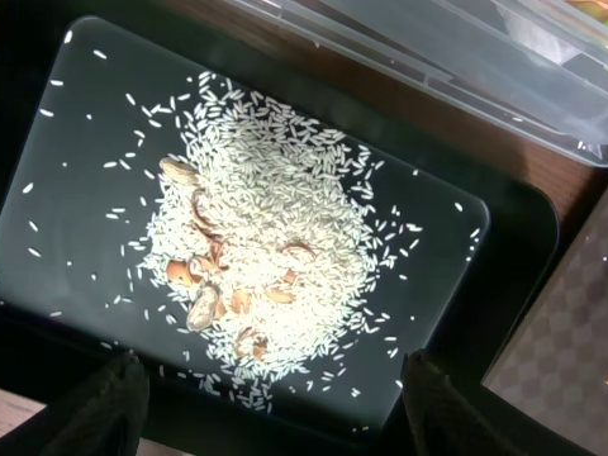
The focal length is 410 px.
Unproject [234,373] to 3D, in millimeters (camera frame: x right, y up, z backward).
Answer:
(-40, -83, -234)

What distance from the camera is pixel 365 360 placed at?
0.24 metres

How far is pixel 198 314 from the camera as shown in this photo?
0.22 m

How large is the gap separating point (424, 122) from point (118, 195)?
168 millimetres

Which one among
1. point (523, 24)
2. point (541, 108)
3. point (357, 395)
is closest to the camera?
point (523, 24)

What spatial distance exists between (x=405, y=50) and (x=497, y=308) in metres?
0.14

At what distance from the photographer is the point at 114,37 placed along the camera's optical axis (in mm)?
194

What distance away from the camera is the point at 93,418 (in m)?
0.07

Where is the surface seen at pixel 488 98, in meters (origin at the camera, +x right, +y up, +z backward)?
(0.098, 0.070, -0.229)

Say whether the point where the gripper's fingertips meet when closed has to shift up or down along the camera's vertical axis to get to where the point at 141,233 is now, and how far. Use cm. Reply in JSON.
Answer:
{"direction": "up", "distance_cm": 3.1}

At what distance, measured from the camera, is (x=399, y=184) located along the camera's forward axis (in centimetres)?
22.9

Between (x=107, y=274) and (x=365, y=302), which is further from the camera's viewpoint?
(x=365, y=302)

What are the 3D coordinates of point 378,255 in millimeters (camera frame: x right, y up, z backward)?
(41, -15, -234)

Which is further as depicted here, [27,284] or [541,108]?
[541,108]

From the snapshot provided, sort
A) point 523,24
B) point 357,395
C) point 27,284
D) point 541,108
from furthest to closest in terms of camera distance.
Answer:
point 357,395
point 541,108
point 27,284
point 523,24

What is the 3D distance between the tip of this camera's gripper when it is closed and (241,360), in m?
0.15

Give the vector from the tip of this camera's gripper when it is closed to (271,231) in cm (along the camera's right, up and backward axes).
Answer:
(-0.9, 3.2, -12.5)

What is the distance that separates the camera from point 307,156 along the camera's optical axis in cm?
21.8

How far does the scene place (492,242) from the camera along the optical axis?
0.790 ft

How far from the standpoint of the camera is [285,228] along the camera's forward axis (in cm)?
22.0

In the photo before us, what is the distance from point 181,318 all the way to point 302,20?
6.64 inches

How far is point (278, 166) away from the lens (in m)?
0.22

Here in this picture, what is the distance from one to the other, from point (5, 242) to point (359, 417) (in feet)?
0.73

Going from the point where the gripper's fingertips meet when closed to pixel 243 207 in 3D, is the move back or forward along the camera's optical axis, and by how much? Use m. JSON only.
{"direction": "forward", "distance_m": 0.121}

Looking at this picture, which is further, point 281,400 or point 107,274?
point 281,400

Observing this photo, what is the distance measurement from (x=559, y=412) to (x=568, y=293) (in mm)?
79

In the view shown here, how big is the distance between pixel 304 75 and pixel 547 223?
138 mm
